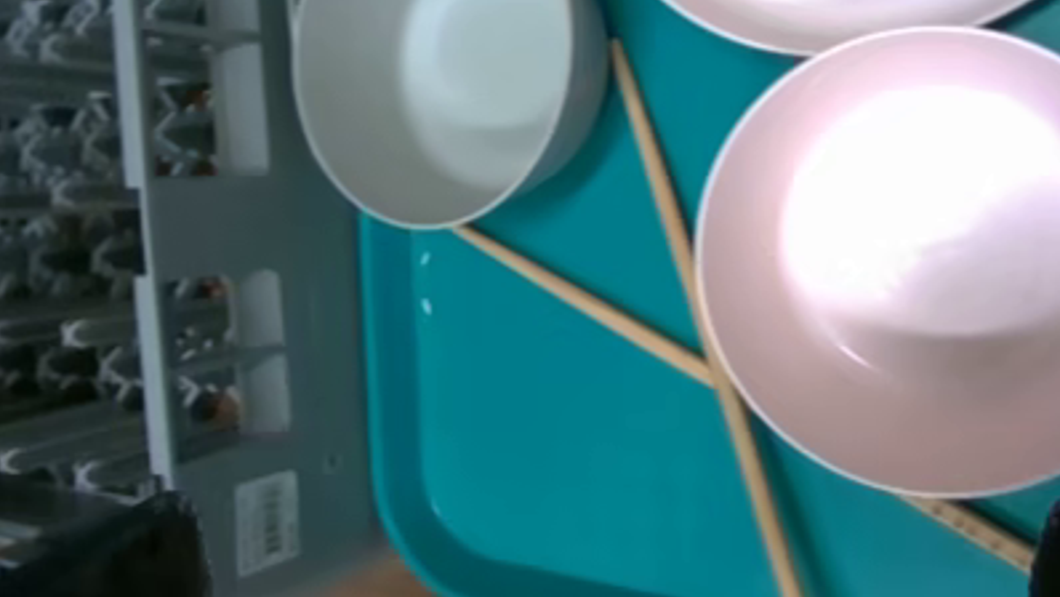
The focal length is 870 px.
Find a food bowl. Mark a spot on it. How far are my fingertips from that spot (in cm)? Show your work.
Where the fingertips would meet: at (613, 543), depth ≈ 9.5 cm
Food bowl: at (946, 259), depth ≈ 25.7 cm
Forward = object depth − fingertip depth = 25.7 − 9.5 = 16.2 cm
Right of the fingertips ≈ 9.9 cm
Down from the fingertips ≈ -2.5 cm
Total distance = √(forward² + right² + down²) = √(16.2² + 9.9² + (-2.5)²) = 19.1 cm
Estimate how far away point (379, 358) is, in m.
0.35
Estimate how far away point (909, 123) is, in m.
0.26
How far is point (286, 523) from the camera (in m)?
0.32
